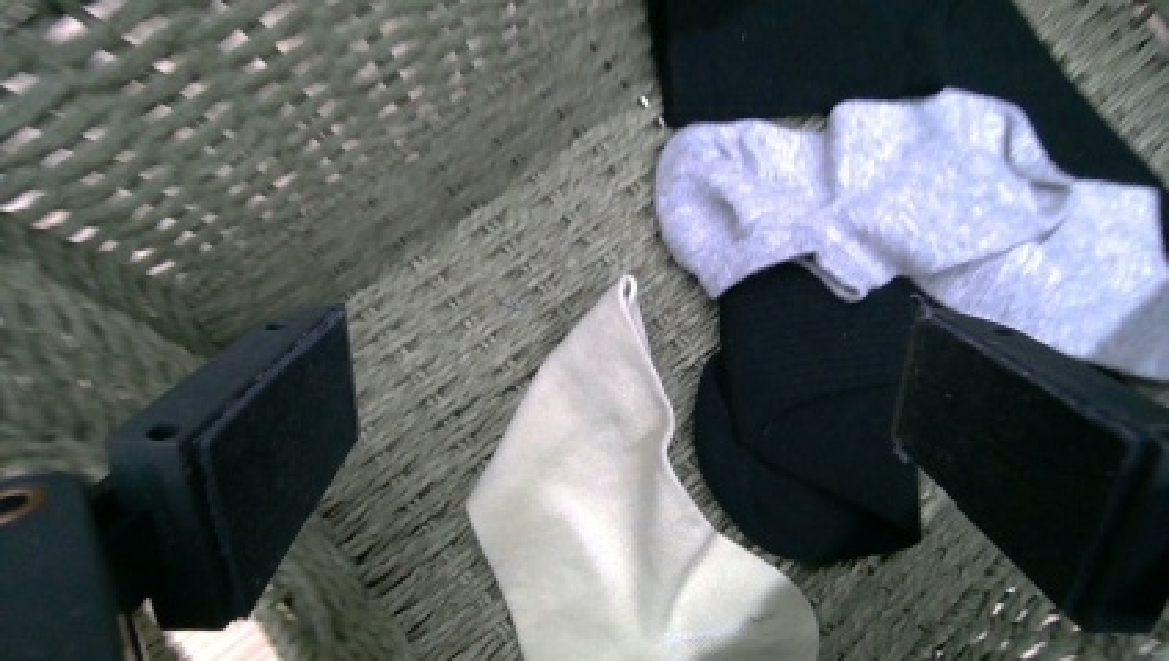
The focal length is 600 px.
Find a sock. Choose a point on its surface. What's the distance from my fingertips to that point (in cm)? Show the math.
Where the fingertips would meet: at (638, 341), depth: about 11.2 cm
Sock: at (809, 477), depth: about 19.7 cm
Ahead = object depth - fingertip depth = 19.7 - 11.2 = 8.5 cm
Right of the fingertips: about 6.4 cm
Down from the fingertips: about 4.7 cm
Straight-line distance = sqrt(ahead^2 + right^2 + down^2) = sqrt(8.5^2 + 6.4^2 + 4.7^2) = 11.6 cm
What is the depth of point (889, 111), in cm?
22.7
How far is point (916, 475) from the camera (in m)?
0.194
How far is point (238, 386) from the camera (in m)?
0.071
